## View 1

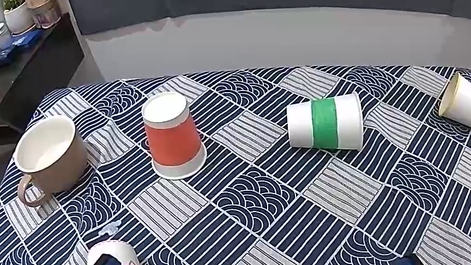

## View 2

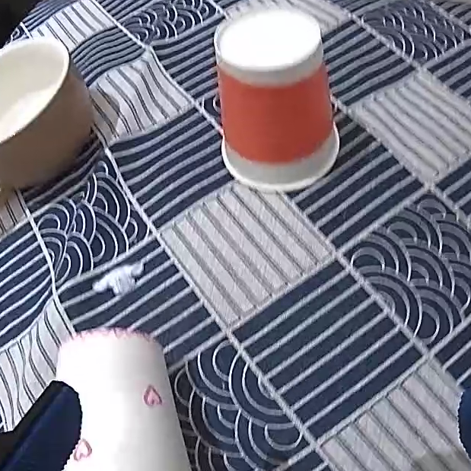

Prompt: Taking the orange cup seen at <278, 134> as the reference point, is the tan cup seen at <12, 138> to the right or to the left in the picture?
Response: left

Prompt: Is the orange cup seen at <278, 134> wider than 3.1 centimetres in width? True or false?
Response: True

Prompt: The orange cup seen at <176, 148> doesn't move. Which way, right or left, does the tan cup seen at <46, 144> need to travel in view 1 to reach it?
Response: right

